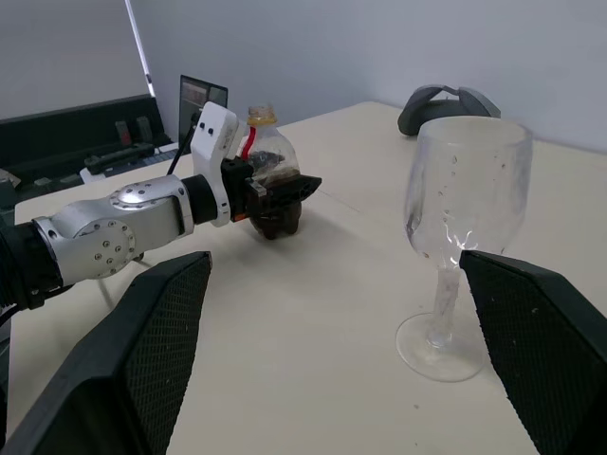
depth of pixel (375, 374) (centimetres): 27.6
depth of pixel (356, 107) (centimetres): 87.2
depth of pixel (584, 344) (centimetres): 6.0
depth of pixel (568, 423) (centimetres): 6.4
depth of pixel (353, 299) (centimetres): 34.7
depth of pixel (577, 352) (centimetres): 6.2
